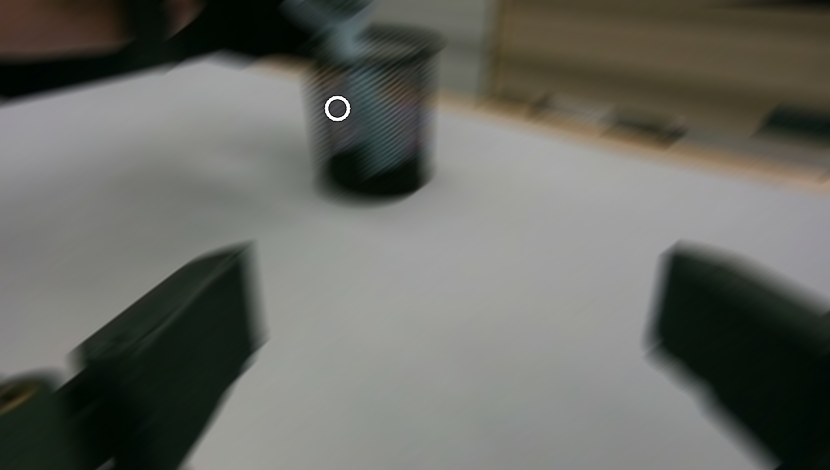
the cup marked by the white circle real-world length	12 centimetres.
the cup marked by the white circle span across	8 centimetres.
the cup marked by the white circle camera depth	27 centimetres.
